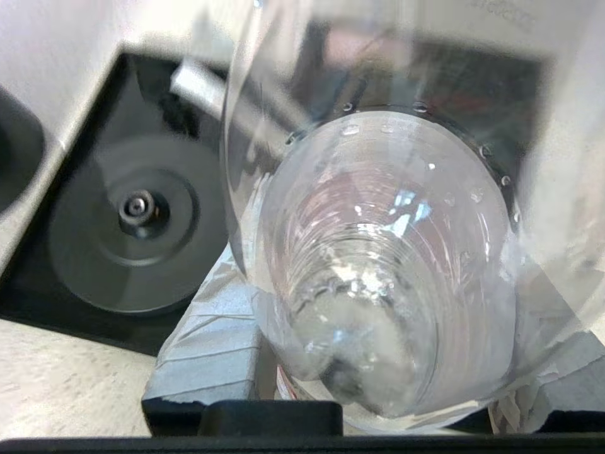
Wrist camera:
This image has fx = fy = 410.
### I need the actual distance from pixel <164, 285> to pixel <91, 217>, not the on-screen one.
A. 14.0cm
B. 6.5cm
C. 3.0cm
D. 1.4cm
B. 6.5cm

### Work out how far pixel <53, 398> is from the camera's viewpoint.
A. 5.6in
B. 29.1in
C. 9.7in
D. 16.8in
C. 9.7in

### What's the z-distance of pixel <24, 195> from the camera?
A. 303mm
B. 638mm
A. 303mm

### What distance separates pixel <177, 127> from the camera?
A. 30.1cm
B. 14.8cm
A. 30.1cm

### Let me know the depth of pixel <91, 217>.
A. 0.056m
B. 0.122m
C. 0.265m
C. 0.265m

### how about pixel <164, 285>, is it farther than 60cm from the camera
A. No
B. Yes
A. No

